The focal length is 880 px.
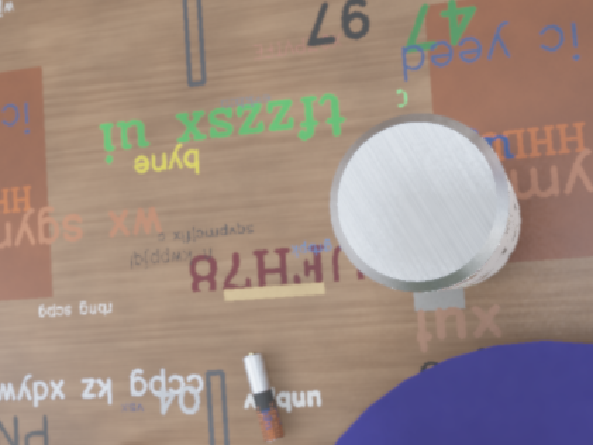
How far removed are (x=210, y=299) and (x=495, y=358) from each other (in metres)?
0.152

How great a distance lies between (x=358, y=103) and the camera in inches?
17.86

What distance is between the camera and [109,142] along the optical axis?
492mm

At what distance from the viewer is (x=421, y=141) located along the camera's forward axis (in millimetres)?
321

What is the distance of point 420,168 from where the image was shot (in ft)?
1.050

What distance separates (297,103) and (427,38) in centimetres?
7.4

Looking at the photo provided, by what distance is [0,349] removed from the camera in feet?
1.653

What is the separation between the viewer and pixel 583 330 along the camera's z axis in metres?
0.417

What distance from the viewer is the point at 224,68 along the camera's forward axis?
1.560 feet

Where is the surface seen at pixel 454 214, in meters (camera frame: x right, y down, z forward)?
(0.056, -0.003, 0.316)

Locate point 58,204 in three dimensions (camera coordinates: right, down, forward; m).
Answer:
(-0.135, -0.010, 0.499)

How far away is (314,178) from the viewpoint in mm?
458
